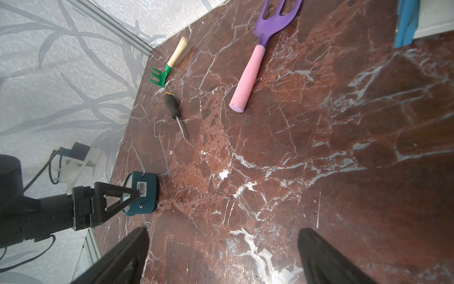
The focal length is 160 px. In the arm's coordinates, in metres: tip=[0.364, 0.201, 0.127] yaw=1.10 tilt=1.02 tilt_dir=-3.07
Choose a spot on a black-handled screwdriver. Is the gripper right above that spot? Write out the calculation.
Black-handled screwdriver: pixel (172, 106)
Where the gripper would land: (291, 222)
Gap right in the image ≈ -0.245 m
Gap up in the image ≈ 0.230 m
Image right, in the arm's axes = (cos(yaw), sin(yaw)) = (cos(1.10), sin(1.10)) = (0.454, 0.891)
Image up, in the arm's axes = (-sin(yaw), cos(yaw)) = (-0.891, 0.454)
Move = gap right * image right + gap up * image up = -0.245 * (0.454, 0.891) + 0.230 * (-0.891, 0.454) = (-0.316, -0.114) m
Goal = tip + move = (0.364, 0.201) + (-0.316, -0.114) = (0.048, 0.087) m
Length of the move = sqrt((-0.316)^2 + (-0.114)^2) = 0.336 m
Lined up (within 0.02 m)? 0.336 >= 0.02, so no
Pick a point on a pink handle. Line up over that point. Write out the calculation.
Pink handle: pixel (247, 78)
Where the gripper would land: (291, 222)
Gap right in the image ≈ -0.032 m
Gap up in the image ≈ 0.190 m
Image right, in the arm's axes = (cos(yaw), sin(yaw)) = (cos(1.10), sin(1.10)) = (0.454, 0.891)
Image up, in the arm's axes = (-sin(yaw), cos(yaw)) = (-0.891, 0.454)
Move = gap right * image right + gap up * image up = -0.032 * (0.454, 0.891) + 0.190 * (-0.891, 0.454) = (-0.184, 0.058) m
Goal = tip + move = (0.364, 0.201) + (-0.184, 0.058) = (0.180, 0.259) m
Length of the move = sqrt((-0.184)^2 + 0.058^2) = 0.193 m
Lined up before moving (within 0.02 m)? 0.193 >= 0.02, so no
